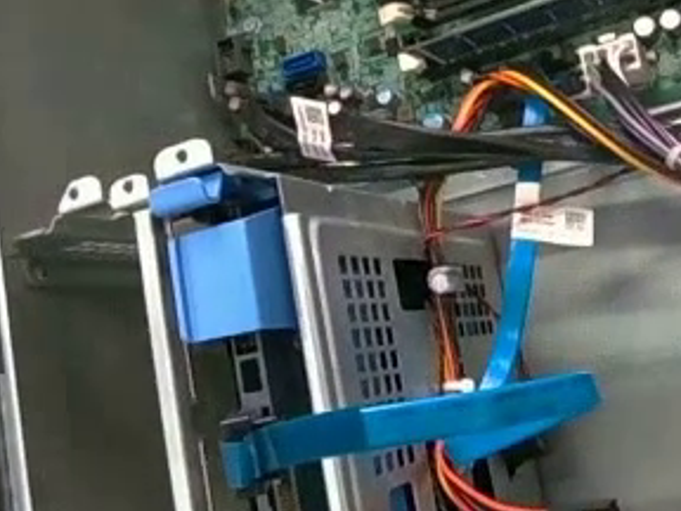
Measured from the camera, the farther of the point at [611, 256] and the point at [407, 225] is the point at [611, 256].
Of the two, the point at [199, 31] and the point at [5, 497], the farther is the point at [199, 31].
The point at [5, 497] and the point at [611, 256] are 21.5 centimetres apart.
Comparing the point at [514, 55] with the point at [60, 251], the nearer to the camera is the point at [60, 251].
The point at [107, 322] lies at roughly 31.1 centimetres from the camera.
From the point at [107, 322] to the point at [407, 225] it is 10.4 centimetres.
